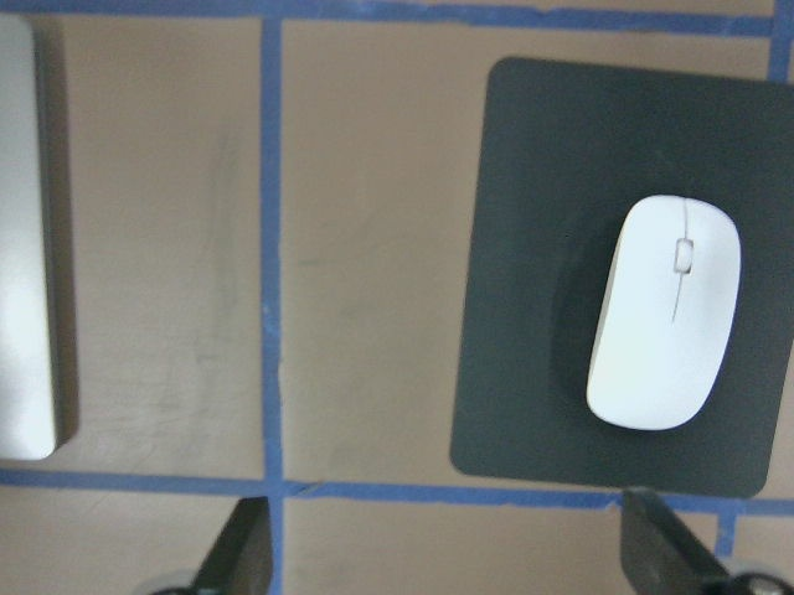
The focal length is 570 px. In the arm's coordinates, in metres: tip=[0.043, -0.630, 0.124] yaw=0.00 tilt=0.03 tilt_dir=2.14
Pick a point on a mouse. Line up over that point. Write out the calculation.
Mouse: at (668, 306)
Where the gripper would land: (428, 395)
Offset right in the picture ≈ 0.109 m
Offset up in the picture ≈ 0.046 m
Picture right, in the arm's axes = (cos(yaw), sin(yaw)) = (cos(0.00), sin(0.00)) = (1.000, 0.000)
Picture up, in the arm's axes = (-sin(yaw), cos(yaw)) = (0.000, 1.000)
Move = offset right × picture right + offset up × picture up = 0.109 × (1.000, 0.000) + 0.046 × (0.000, 1.000) = (0.109, 0.046) m
Goal = tip + move = (0.043, -0.630) + (0.109, 0.046) = (0.152, -0.584) m
Length of the move = √(0.109² + 0.046²) = 0.118 m
Lined up before the move (within 0.02 m)? 0.118 ≥ 0.02, so no
